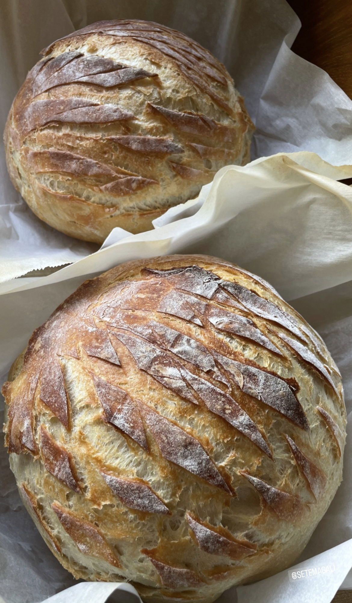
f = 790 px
Depth of the round sourdough loaf at (122, 127) from the viewer? [metres] Answer: 0.69 m
Say which is more distant from the camera: the point at (237, 158) or the point at (117, 307). Answer: the point at (237, 158)
What is the depth value of the point at (193, 358)? [metres] Answer: 0.59 m
